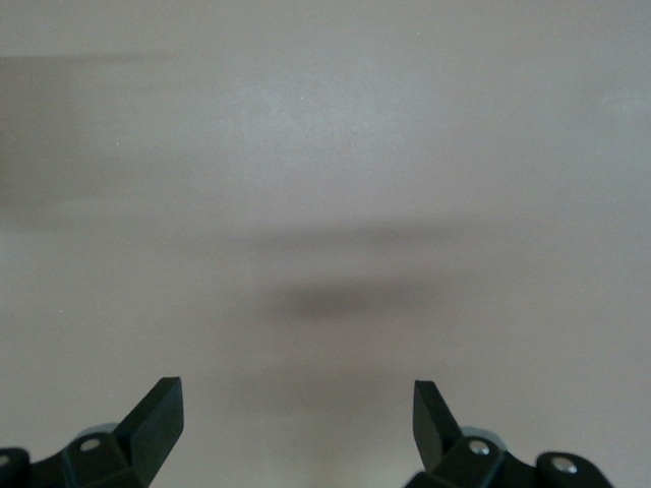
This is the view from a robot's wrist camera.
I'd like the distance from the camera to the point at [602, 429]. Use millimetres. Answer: 563 mm
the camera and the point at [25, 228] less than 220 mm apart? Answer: no
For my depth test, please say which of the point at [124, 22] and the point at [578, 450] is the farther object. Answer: the point at [578, 450]
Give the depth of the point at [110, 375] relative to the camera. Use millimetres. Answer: 551 mm
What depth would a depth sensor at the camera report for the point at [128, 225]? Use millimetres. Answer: 511 mm
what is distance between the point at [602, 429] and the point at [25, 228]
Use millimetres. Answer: 846 mm
